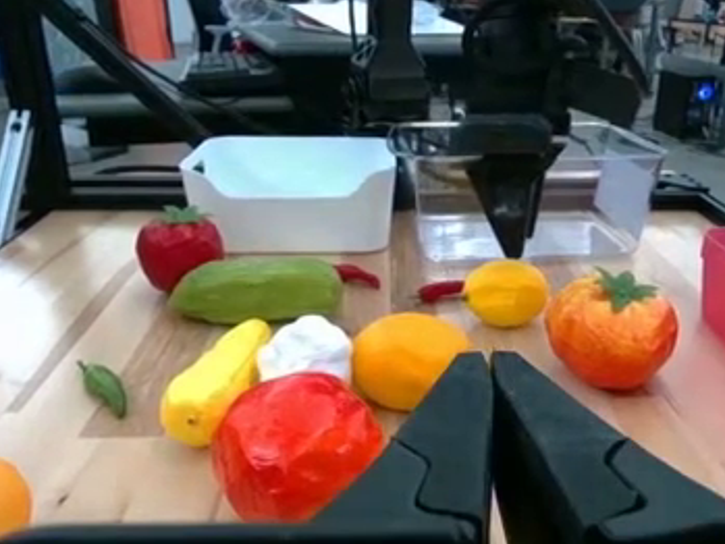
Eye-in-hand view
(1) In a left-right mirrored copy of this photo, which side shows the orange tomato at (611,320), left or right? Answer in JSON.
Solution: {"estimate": "left"}
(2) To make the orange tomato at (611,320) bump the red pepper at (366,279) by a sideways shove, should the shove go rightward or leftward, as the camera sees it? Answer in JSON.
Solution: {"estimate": "leftward"}
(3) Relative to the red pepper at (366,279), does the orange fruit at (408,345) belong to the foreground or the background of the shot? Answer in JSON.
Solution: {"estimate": "the foreground"}
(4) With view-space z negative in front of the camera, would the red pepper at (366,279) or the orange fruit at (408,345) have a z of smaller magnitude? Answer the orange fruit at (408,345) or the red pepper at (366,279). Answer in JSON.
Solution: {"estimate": "the orange fruit"}
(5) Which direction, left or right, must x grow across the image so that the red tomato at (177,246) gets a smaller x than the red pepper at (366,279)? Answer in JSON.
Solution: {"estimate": "right"}
